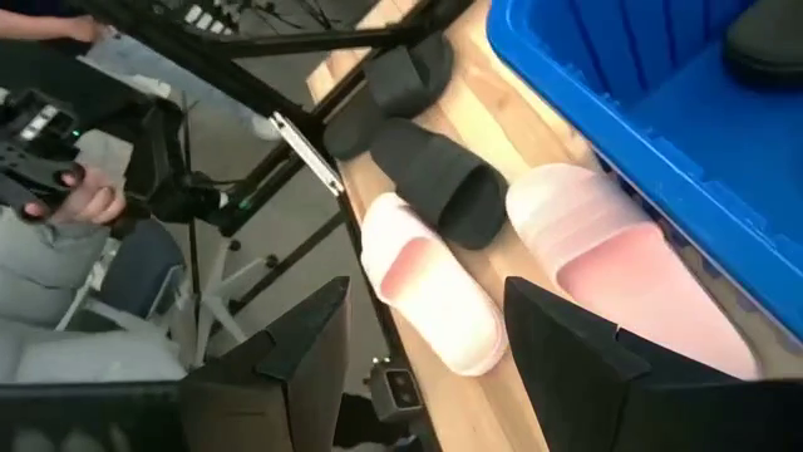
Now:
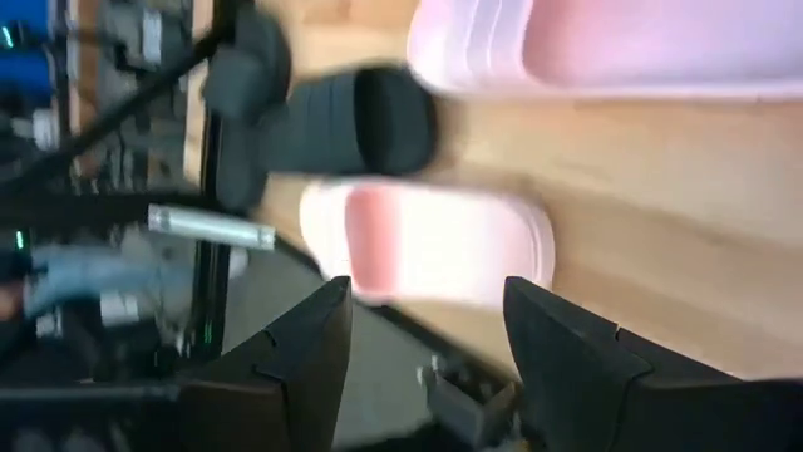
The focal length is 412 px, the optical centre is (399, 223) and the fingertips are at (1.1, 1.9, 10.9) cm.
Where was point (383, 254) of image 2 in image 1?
[403, 281]
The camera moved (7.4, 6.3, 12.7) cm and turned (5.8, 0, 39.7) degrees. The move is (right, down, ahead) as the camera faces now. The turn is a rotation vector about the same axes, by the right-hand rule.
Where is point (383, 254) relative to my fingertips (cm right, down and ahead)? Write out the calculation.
In image 1: (403, 281)
Lens distortion: small
Without the rotation = (403, 281) rotated by (-5.8, 0, -39.7) degrees = (454, 305)
Disparity in x = 454 - 383 = 71 px
Pixels from centre = 454 - 399 = 55 px
Depth = (focal length * move right - pixels from centre * move ahead) / disparity = (412 * 7.4 - 55 * 12.7) / 71 = (3048.8 - 698.5) / 71 = 2350.3 / 71 = 33.1 cm
Right of the camera = (x - centre x) * depth / focal length = (383 - 399) * 33.1 / 412 = -1.3 cm
Down from the camera = (y - centre y) * depth / focal length = (254 - 223) * 33.1 / 412 = 2.5 cm
Offset = (right, down, depth) - fingertips = (-1.3, 2.5, 33.1) - (1.1, 1.9, 10.9) = (-2.4, 0.6, 22.2) cm
Would closing now pinch that exact spot? no
